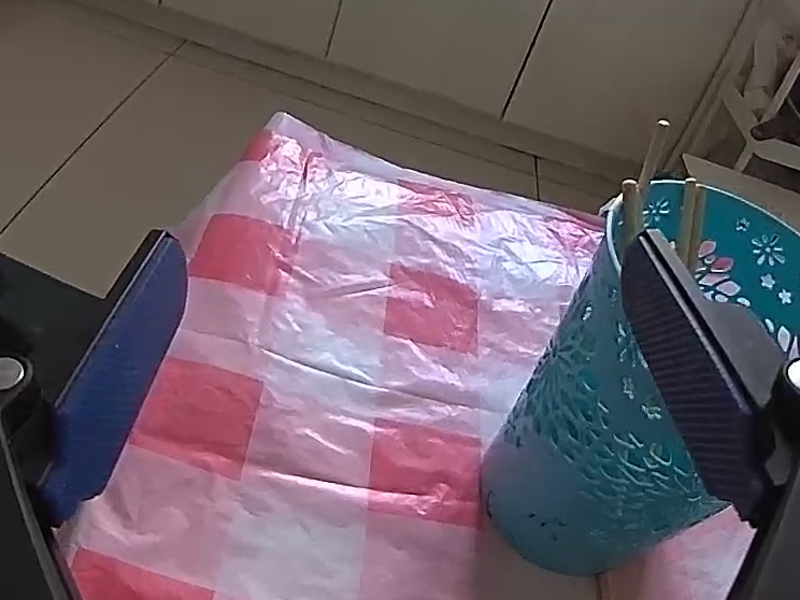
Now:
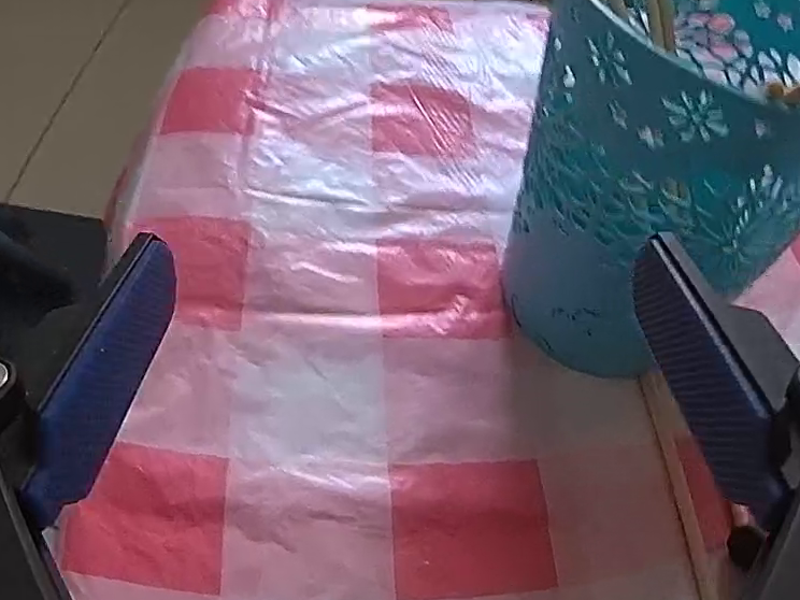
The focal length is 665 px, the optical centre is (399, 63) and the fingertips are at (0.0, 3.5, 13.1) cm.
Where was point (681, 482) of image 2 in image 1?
out of view
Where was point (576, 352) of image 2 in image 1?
[539, 550]
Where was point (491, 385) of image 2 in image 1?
[458, 566]
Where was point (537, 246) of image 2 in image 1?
[524, 461]
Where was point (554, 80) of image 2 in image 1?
[576, 338]
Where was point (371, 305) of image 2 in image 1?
[362, 479]
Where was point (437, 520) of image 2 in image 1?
out of view
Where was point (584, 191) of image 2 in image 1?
[581, 434]
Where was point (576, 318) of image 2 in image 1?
[546, 525]
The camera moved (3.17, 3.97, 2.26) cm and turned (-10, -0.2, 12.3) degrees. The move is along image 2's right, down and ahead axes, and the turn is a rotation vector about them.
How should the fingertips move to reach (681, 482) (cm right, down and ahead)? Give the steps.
Match in image 1: out of view, so can't triangulate
Depth by eye ≈ 20.8 cm
Right of the camera ≈ 11.2 cm
Down from the camera ≈ 16.7 cm
Offset = (right, down, depth) - fingertips = (11.2, 16.7, 20.8) - (0.0, 3.5, 13.1) = (11.2, 13.2, 7.7) cm
Between the fingers? no
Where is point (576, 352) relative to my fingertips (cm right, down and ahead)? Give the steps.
Match in image 1: (539, 550)
Lens distortion: too large to triangulate
Depth by eye ≈ 24.5 cm
Right of the camera ≈ 7.2 cm
Down from the camera ≈ 11.7 cm
Offset = (right, down, depth) - fingertips = (7.2, 11.7, 24.5) - (0.0, 3.5, 13.1) = (7.2, 8.2, 11.4) cm
Between the fingers? no
